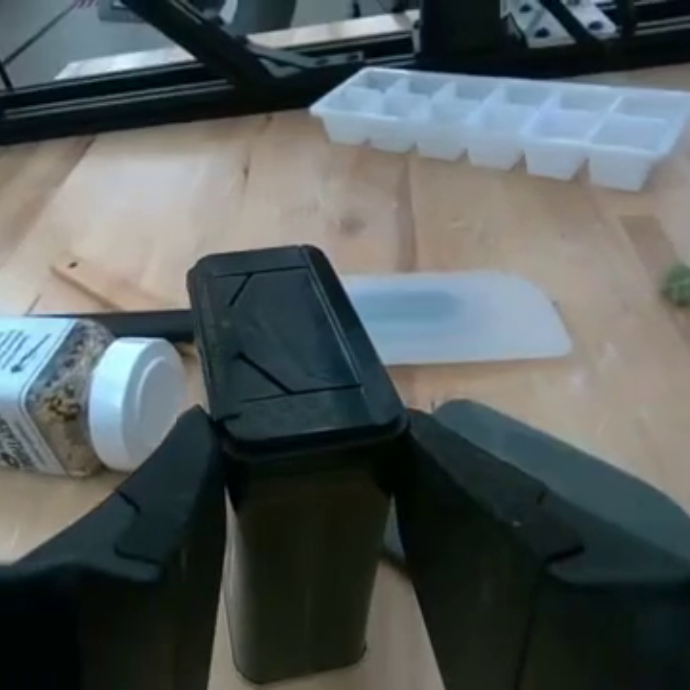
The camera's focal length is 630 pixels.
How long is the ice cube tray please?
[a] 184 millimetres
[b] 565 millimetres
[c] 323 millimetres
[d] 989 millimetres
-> [a]
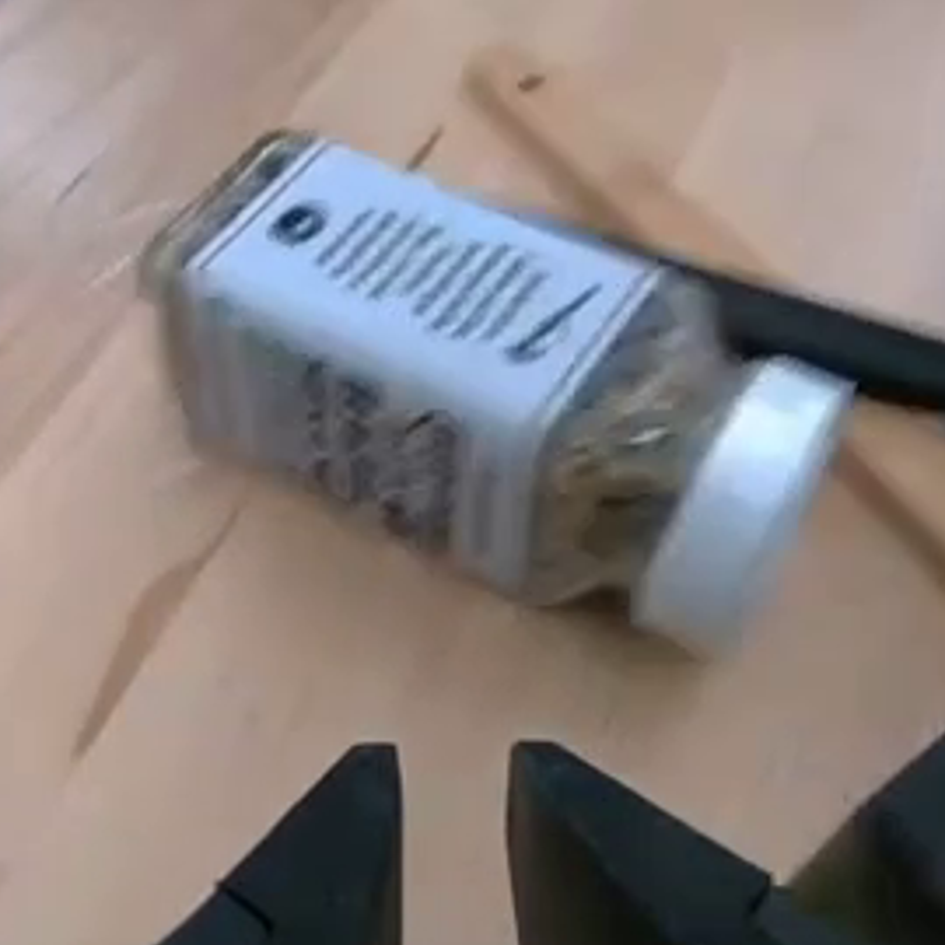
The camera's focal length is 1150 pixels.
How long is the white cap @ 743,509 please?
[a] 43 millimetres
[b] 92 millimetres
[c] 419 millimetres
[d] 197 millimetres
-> [a]
